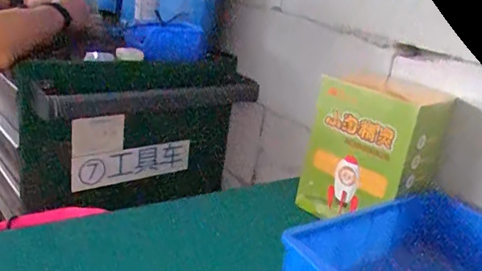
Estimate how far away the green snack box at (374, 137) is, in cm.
68.3
